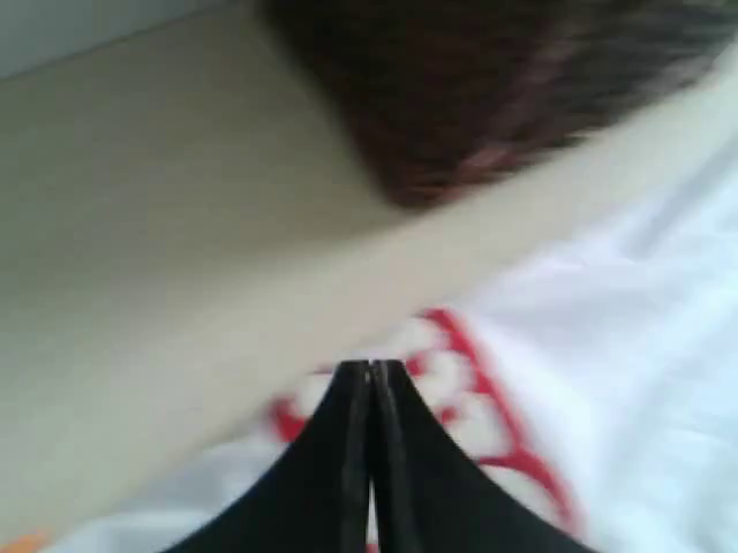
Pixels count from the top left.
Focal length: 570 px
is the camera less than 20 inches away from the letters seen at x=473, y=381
Yep
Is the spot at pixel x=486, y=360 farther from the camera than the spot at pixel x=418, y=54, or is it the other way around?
The spot at pixel x=486, y=360
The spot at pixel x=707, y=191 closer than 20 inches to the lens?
Yep
